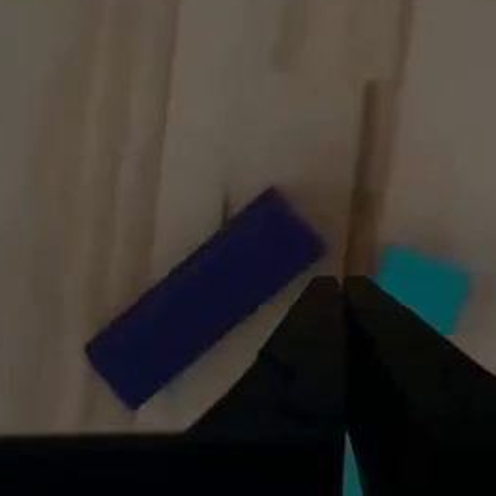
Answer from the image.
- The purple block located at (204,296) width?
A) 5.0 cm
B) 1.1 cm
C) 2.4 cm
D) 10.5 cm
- C
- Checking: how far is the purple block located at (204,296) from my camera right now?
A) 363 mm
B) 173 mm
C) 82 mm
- B
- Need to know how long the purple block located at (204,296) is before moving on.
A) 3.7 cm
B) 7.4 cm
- B
